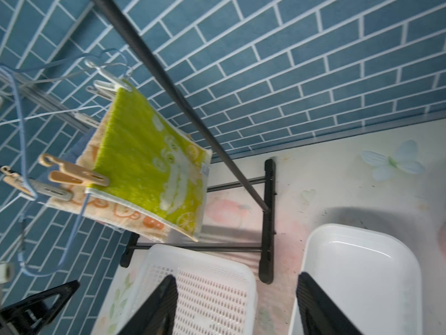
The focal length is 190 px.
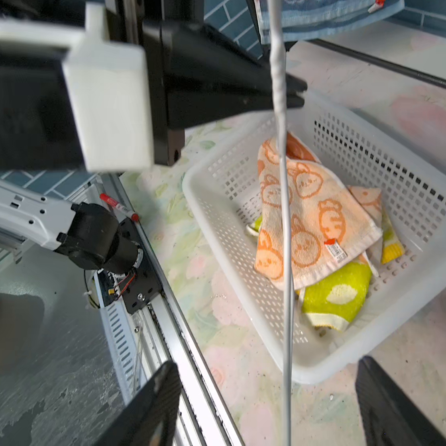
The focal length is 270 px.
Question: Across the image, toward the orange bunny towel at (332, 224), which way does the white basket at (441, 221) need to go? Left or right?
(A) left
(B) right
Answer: (A)

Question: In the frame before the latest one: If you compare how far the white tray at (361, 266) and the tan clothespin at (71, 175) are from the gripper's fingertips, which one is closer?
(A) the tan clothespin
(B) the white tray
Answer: (A)

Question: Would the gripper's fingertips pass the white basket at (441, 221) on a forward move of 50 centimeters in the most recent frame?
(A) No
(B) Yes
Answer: (B)

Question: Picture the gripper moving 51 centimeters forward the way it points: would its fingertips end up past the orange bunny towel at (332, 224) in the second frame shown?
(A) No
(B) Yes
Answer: (B)

